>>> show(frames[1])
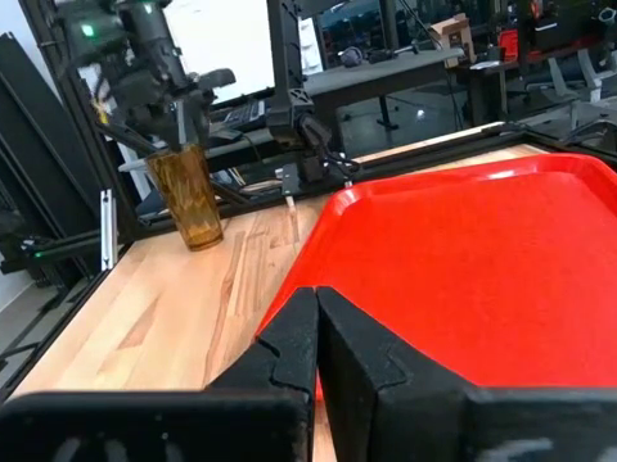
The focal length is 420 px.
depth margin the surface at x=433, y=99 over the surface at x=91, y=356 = 325 cm.
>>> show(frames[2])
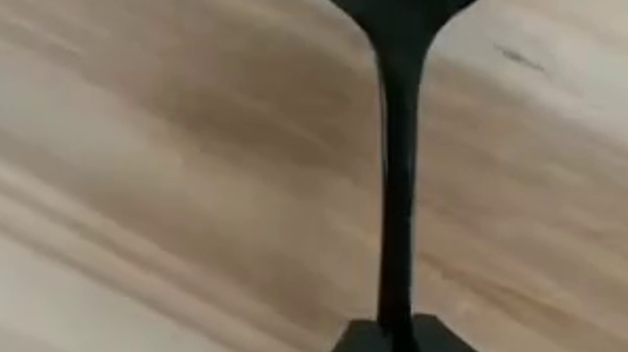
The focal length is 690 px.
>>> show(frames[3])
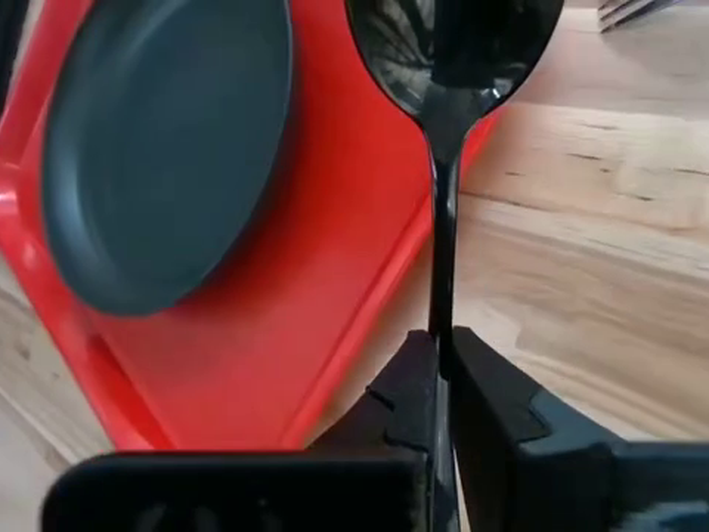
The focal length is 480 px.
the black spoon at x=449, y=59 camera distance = 10 cm.
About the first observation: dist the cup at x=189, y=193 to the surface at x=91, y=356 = 28 cm.
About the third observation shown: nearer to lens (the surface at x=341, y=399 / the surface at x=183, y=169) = The surface at x=341, y=399.
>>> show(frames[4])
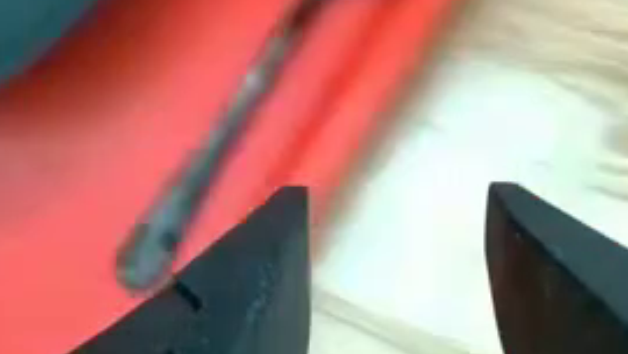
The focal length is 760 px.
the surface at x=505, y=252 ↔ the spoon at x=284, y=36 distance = 15 cm.
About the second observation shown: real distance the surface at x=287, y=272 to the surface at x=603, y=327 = 6 cm.
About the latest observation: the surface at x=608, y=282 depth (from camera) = 8 cm.
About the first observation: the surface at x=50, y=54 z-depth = 64 cm.
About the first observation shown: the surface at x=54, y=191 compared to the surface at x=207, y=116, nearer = The surface at x=207, y=116.
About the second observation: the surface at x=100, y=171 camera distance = 13 cm.
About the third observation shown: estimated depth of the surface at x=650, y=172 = 18 cm.
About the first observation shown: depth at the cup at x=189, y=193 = 63 cm.
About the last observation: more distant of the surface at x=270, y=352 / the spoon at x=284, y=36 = The spoon at x=284, y=36.
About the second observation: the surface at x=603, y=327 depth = 13 cm.
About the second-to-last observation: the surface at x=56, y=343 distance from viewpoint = 38 cm.
